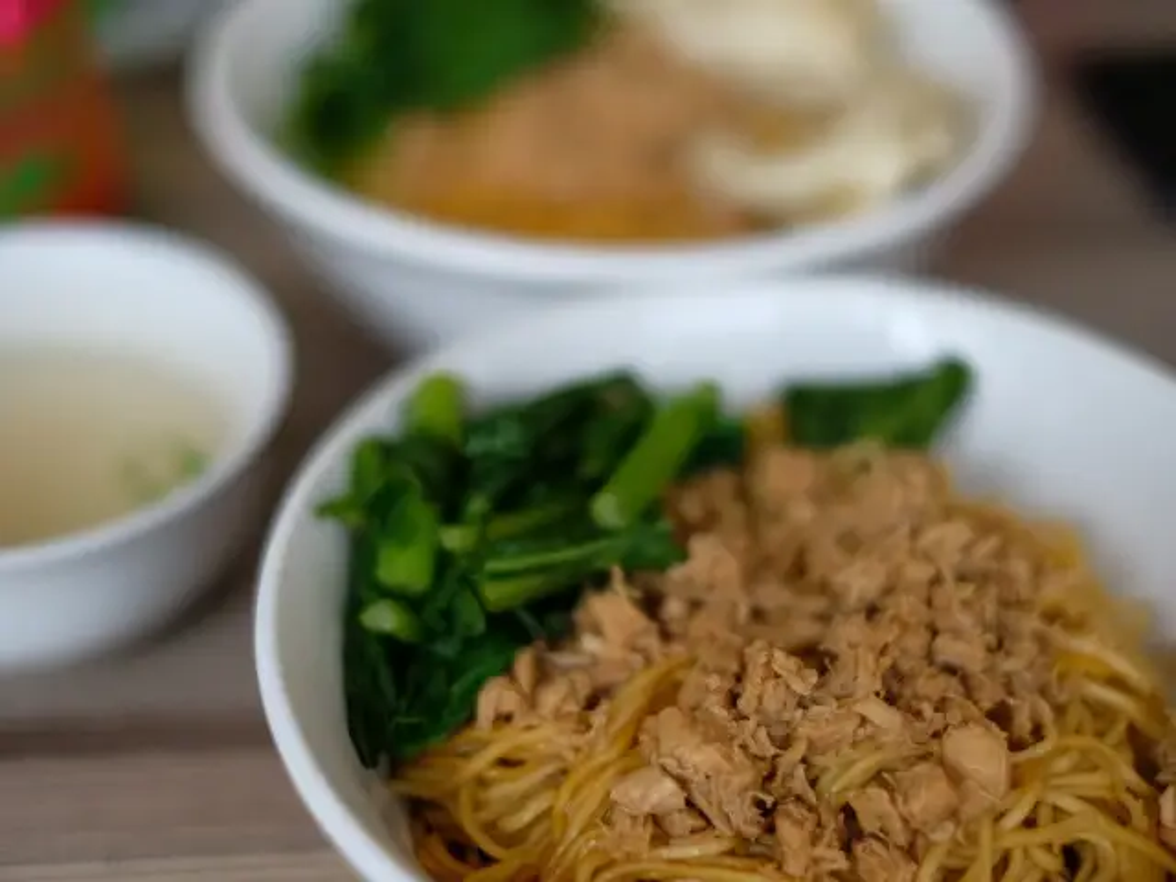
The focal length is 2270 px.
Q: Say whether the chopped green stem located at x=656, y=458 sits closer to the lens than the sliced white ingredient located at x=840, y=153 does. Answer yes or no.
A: yes
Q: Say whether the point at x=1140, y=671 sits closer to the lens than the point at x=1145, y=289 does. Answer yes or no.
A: yes
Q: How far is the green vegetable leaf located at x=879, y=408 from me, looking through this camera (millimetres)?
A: ~484 millimetres
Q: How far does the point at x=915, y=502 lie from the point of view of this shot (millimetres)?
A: ~448 millimetres
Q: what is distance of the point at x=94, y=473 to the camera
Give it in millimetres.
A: ~485 millimetres
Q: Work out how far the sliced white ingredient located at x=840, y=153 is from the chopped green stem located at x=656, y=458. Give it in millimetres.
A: ~118 millimetres
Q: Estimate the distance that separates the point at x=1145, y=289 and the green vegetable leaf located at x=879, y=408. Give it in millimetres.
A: ~125 millimetres
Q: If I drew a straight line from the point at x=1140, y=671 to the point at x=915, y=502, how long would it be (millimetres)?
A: ~54 millimetres
